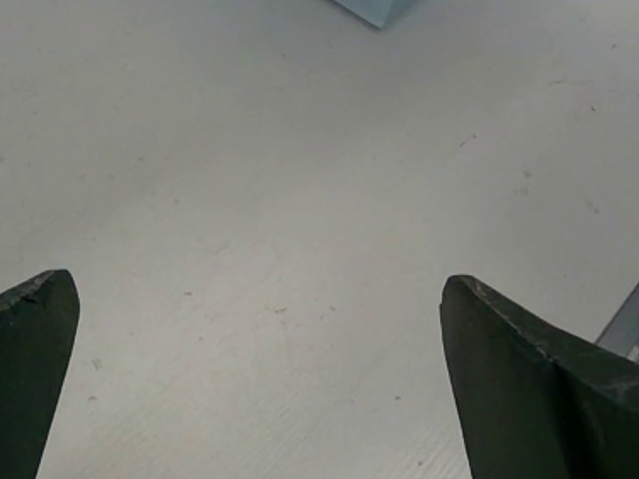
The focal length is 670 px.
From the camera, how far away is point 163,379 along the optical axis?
376 mm

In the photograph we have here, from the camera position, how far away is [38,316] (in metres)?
0.125

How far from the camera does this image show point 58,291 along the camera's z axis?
13.7 centimetres

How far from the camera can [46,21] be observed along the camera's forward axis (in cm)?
46.8

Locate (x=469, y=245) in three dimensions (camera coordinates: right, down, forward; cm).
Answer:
(10.2, 0.4, 46.2)

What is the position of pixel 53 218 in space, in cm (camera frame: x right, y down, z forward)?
(-16.4, -1.3, 40.3)

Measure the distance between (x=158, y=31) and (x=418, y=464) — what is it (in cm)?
34.8

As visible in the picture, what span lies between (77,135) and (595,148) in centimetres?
38.7

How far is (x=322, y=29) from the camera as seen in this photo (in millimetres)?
523

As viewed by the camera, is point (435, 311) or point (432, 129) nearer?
point (435, 311)

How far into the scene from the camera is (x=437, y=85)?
1.710 feet

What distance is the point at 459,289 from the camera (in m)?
0.139

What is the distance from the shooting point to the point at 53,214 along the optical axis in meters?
0.404

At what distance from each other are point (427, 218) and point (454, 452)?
0.506ft

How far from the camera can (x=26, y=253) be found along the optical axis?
1.276 ft

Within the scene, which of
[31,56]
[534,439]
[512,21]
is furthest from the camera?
[512,21]

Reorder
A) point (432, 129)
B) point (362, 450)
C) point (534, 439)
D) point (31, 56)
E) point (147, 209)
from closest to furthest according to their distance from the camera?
point (534, 439) → point (362, 450) → point (147, 209) → point (31, 56) → point (432, 129)

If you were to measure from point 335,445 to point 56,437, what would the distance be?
0.152 metres

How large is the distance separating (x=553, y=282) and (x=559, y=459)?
0.395m

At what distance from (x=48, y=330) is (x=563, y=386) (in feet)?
0.314

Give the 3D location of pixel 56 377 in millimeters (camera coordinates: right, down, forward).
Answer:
(-55, 29, 137)

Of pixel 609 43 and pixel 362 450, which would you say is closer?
pixel 362 450

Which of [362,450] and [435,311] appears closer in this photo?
[362,450]
